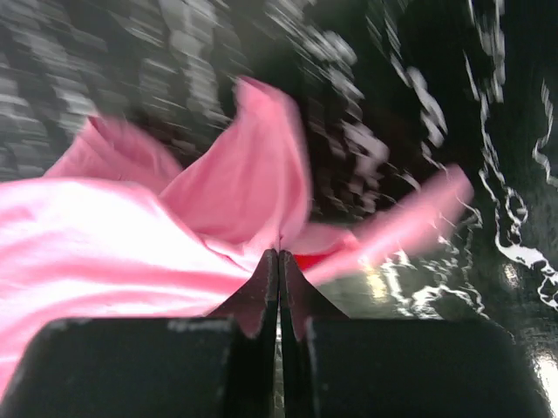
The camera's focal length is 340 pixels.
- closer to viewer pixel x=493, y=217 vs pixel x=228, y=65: pixel x=493, y=217
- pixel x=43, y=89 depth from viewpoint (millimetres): 442
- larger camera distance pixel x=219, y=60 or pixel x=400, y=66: pixel x=219, y=60
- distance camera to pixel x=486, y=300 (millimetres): 272
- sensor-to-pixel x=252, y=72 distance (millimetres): 296
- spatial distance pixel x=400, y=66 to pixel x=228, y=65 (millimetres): 149
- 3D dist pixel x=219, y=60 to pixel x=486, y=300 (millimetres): 305
